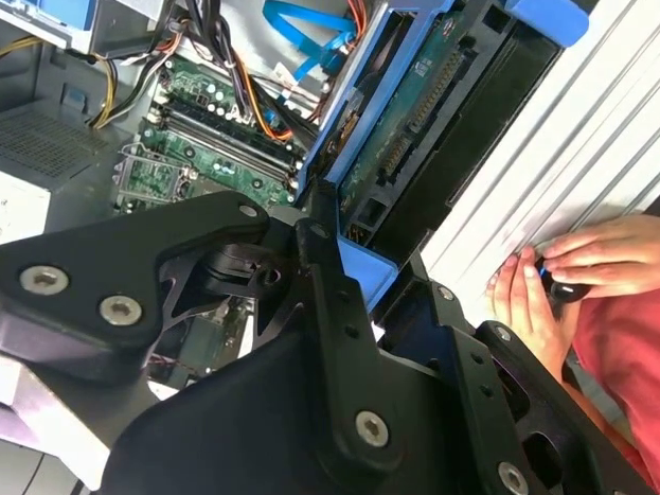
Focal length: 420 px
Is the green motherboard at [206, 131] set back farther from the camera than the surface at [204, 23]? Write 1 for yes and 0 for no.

1

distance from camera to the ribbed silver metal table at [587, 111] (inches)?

That's 16.8 inches.

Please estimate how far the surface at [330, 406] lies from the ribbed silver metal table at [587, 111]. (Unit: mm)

Around 479 millimeters, point to point.

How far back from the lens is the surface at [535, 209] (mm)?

Maybe 483 millimeters.

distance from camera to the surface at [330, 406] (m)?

It's roughly 0.066 meters from the lens.

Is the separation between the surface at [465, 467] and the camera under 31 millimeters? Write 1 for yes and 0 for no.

0

